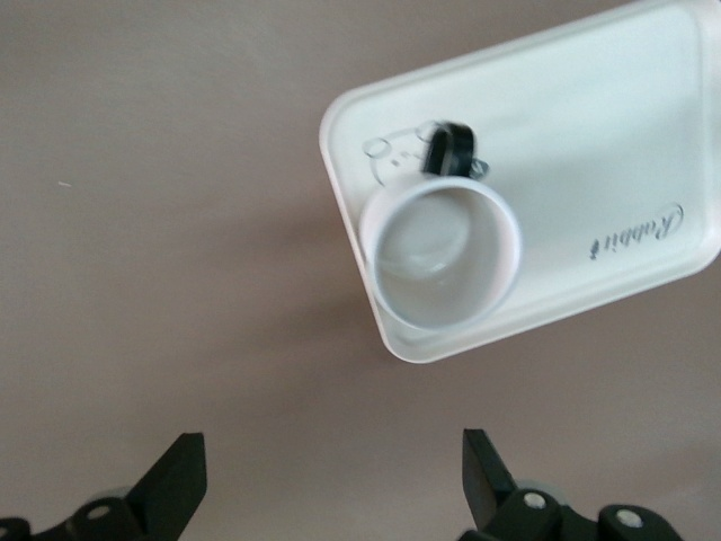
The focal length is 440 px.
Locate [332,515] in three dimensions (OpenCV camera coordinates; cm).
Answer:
(-3.0, 23.3, 42.0)

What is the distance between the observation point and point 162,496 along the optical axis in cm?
11.8

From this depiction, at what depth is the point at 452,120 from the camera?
0.321m

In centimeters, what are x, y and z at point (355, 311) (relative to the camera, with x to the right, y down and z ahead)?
(-0.7, 3.0, 36.0)

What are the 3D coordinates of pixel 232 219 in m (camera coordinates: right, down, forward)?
(-0.098, -0.042, 0.326)

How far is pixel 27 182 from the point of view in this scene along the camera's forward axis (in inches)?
11.85

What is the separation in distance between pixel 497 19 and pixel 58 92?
11.99 inches

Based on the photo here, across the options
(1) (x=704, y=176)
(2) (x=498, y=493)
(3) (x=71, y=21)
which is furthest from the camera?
(1) (x=704, y=176)

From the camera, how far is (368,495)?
1.373ft

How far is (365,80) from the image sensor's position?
309mm

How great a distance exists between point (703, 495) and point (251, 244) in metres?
0.548

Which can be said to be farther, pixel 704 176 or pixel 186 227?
pixel 704 176

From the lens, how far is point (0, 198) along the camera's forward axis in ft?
0.991

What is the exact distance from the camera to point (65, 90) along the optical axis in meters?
0.288

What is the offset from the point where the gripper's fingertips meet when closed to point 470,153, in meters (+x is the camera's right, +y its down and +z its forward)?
(0.074, -0.135, 0.098)

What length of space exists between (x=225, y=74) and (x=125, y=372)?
0.243 metres

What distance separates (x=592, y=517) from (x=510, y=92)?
0.433 m

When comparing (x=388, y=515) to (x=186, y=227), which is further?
(x=388, y=515)

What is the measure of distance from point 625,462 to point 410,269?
322 millimetres

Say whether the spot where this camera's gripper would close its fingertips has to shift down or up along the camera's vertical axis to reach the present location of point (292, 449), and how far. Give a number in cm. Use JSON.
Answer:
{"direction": "down", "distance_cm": 9.4}

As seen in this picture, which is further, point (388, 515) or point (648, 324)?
point (388, 515)

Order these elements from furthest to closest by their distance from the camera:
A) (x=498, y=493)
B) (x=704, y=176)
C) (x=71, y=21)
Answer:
(x=704, y=176) → (x=71, y=21) → (x=498, y=493)

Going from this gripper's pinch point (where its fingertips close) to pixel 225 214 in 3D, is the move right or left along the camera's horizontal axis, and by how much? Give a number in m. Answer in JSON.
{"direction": "left", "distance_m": 0.092}

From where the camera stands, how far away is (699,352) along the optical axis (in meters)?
0.417

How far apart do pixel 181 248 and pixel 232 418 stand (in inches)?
6.04

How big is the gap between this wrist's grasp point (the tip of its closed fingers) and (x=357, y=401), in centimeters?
22.7

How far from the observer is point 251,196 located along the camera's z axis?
1.059 ft
